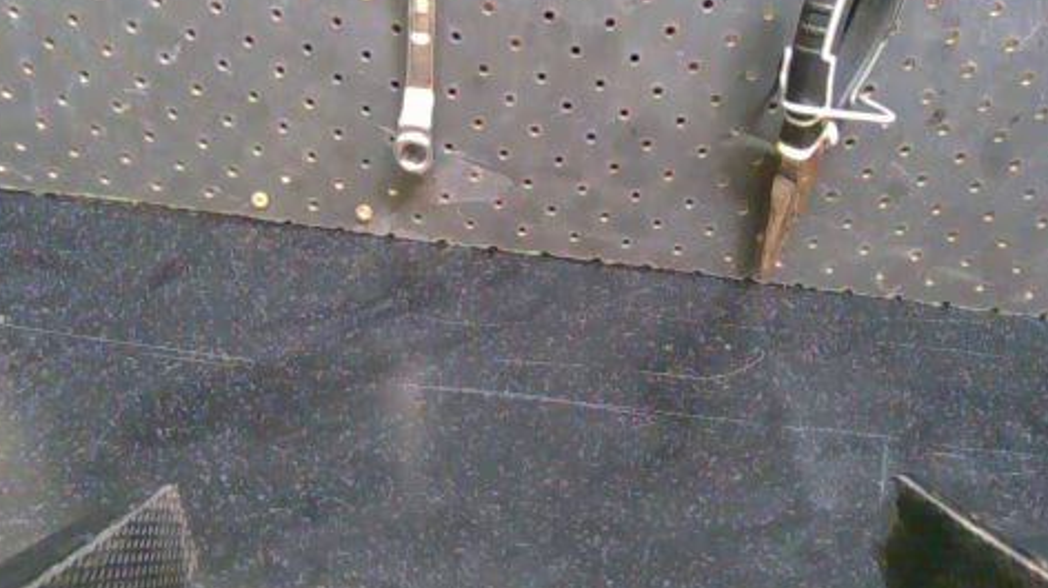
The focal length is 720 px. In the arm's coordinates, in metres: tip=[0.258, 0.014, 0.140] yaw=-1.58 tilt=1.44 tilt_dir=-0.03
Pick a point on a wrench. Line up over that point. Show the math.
Wrench: pixel (416, 14)
Spot straight below the gripper: below the picture
Error right in the picture ≈ -0.055 m
Error up in the picture ≈ 0.238 m
Picture right, in the arm's axes = (cos(yaw), sin(yaw)) = (cos(-1.58), sin(-1.58)) = (-0.009, -1.000)
Picture up, in the arm's axes = (-sin(yaw), cos(yaw)) = (1.000, -0.009)
Move = error right × picture right + error up × picture up = -0.055 × (-0.009, -1.000) + 0.238 × (1.000, -0.009) = (0.238, 0.053) m
Target = tip + move = (0.258, 0.014) + (0.238, 0.053) = (0.496, 0.067) m
Distance to move = √(0.238² + 0.053²) = 0.244 m
Lined up before moving (within 0.02 m)? 0.244 ≥ 0.02, so no
